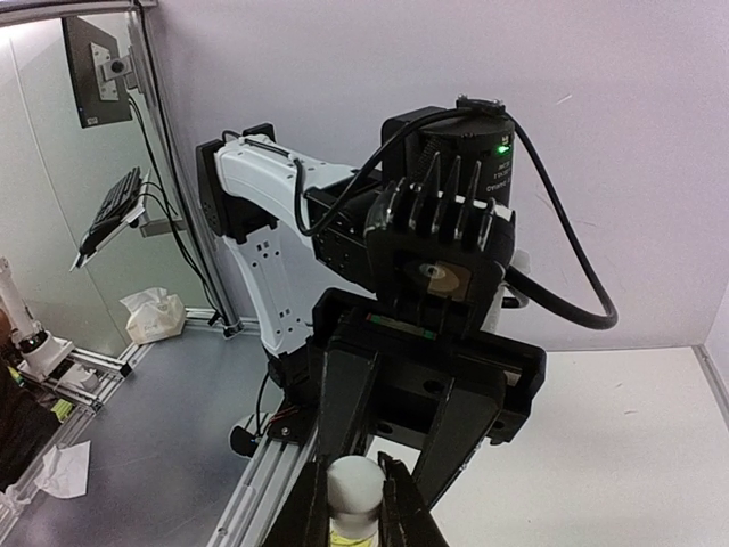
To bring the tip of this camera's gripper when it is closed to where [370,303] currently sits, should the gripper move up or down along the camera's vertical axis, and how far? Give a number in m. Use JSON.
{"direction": "up", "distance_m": 0.039}

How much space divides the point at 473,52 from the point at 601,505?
2.156 feet

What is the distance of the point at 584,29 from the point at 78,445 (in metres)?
1.15

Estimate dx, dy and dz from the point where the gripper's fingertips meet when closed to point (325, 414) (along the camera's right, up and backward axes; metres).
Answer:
(-0.014, 0.000, -0.043)

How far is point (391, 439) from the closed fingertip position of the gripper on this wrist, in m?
0.10

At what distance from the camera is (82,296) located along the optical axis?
5.574ft

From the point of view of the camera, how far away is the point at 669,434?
45.3 cm

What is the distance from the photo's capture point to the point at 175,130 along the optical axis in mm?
668

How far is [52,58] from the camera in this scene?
1026 millimetres

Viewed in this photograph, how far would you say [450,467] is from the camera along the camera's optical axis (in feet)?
0.41

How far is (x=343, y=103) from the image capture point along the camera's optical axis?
1.872 feet

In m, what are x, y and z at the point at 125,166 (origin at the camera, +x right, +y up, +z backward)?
(-0.814, 0.382, -1.190)

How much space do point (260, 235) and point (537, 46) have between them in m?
0.46

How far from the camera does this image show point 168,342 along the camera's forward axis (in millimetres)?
894

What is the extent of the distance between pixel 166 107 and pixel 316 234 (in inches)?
22.34

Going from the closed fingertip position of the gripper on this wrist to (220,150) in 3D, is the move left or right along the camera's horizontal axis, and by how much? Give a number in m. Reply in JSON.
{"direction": "left", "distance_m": 0.147}

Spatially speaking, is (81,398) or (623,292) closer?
(623,292)

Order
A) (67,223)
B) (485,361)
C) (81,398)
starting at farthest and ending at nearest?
(67,223)
(81,398)
(485,361)

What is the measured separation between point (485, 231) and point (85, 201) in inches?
67.99

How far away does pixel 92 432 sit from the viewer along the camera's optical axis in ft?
2.13

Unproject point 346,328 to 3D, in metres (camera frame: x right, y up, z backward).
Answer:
(-0.004, -0.021, -0.156)

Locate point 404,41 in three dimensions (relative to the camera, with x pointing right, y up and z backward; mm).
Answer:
(70, 336, -496)

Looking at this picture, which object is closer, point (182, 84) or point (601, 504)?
point (601, 504)

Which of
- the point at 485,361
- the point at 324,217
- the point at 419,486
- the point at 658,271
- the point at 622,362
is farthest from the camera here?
the point at 622,362

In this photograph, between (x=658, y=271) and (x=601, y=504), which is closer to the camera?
(x=601, y=504)

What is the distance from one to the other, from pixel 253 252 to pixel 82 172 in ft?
4.27

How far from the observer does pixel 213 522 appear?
0.48 metres
